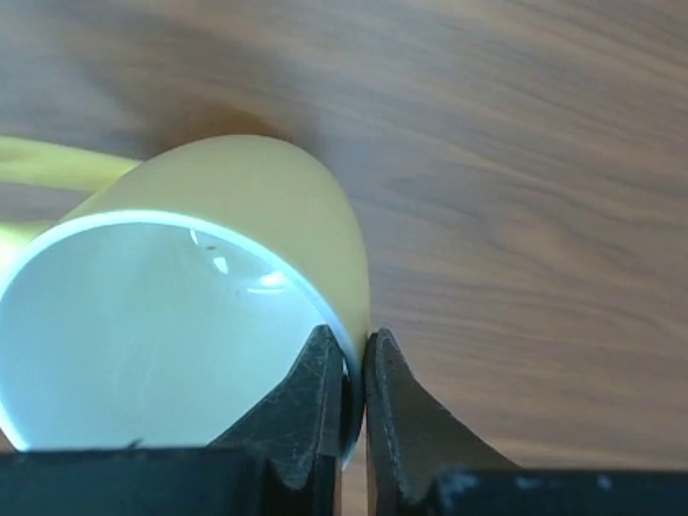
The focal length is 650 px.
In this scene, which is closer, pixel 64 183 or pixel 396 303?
pixel 64 183

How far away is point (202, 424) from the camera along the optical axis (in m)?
0.174

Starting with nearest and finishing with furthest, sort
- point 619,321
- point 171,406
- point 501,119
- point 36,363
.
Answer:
point 36,363 → point 171,406 → point 501,119 → point 619,321

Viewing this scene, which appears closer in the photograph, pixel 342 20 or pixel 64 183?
pixel 64 183

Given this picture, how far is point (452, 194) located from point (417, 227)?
0.019 metres

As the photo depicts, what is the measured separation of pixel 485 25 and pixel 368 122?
56 millimetres

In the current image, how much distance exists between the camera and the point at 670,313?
12.11 inches

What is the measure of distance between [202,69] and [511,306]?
0.541 feet

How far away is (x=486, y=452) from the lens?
7.9 cm

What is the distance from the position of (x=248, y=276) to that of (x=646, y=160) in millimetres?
176

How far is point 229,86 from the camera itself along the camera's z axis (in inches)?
9.10

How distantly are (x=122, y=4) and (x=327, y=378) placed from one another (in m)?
0.165

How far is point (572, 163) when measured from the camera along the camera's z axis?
10.50 inches

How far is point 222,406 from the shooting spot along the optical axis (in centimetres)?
18.1

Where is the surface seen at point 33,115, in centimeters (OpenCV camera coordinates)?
(-10.7, -4.9, 22.4)

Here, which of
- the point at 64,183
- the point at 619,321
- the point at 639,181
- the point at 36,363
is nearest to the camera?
the point at 36,363

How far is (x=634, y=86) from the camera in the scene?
10.15 inches

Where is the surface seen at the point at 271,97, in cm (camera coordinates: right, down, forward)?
(-2.6, -5.8, 23.5)

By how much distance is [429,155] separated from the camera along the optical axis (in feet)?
0.834

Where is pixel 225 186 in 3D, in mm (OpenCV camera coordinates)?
(-25, -15, 137)

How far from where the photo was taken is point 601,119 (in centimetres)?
26.1

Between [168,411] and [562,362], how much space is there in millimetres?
204

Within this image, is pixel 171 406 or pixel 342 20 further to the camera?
pixel 342 20
